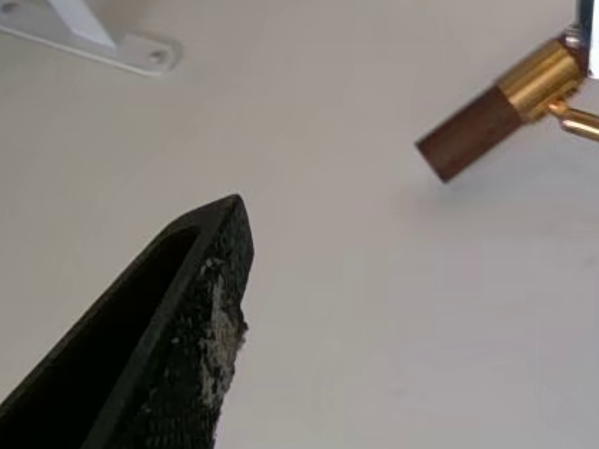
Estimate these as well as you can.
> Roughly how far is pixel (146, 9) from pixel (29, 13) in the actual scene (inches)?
3
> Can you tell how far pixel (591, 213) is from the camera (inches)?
23
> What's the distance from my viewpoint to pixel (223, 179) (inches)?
25
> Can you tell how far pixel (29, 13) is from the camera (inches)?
30
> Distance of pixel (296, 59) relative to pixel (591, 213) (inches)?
10
